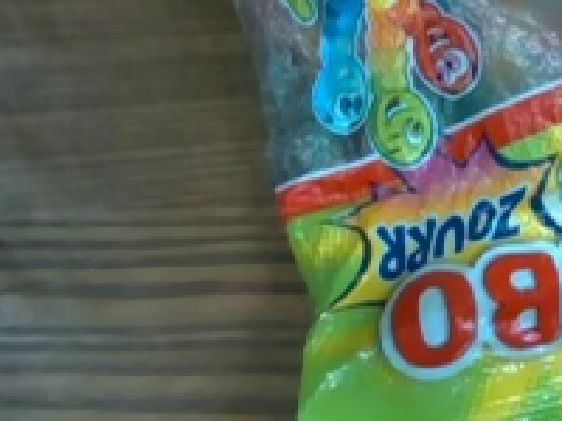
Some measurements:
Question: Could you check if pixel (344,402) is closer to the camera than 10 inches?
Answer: yes

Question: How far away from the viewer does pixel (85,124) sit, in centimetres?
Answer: 24.5

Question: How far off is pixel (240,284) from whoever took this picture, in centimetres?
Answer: 22.3

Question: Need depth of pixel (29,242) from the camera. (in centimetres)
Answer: 23.1

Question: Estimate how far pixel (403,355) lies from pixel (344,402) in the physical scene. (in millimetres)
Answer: 15

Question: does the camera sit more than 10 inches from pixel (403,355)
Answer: no

